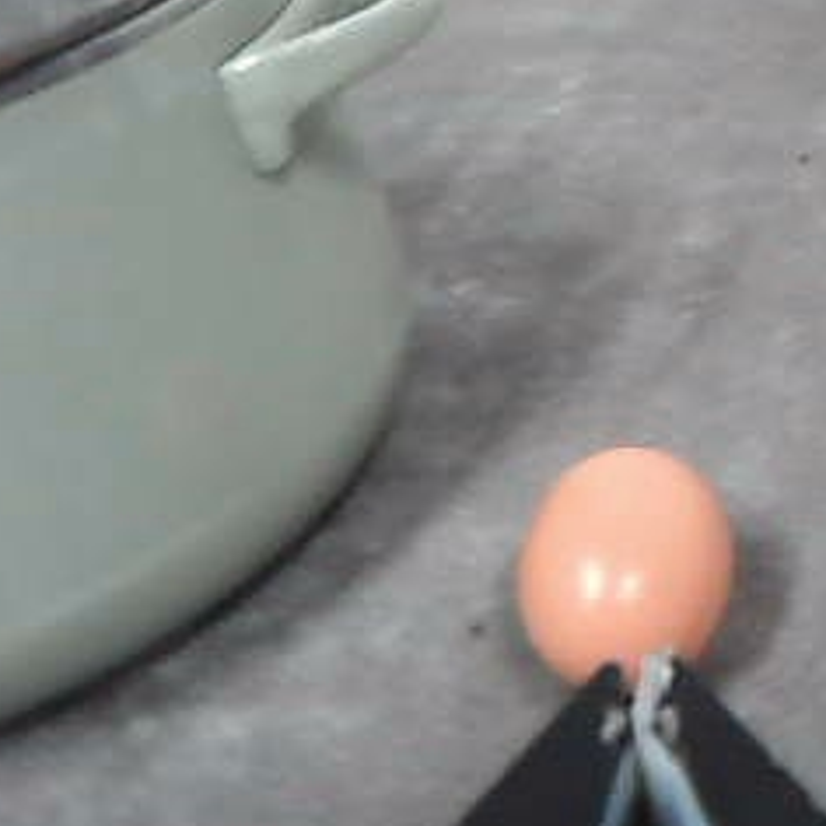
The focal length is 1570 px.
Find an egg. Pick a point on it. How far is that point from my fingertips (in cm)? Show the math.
Where the fingertips would meet: at (642, 702), depth ≈ 13.4 cm
Egg: at (628, 551), depth ≈ 30.8 cm
Ahead = object depth − fingertip depth = 30.8 − 13.4 = 17.4 cm
Right of the fingertips ≈ -0.3 cm
Down from the fingertips ≈ 0.4 cm
Total distance = √(ahead² + right² + down²) = √(17.4² + (-0.3)² + 0.4²) = 17.4 cm
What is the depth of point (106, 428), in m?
0.313
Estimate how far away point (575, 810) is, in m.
0.101
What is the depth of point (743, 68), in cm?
60.3
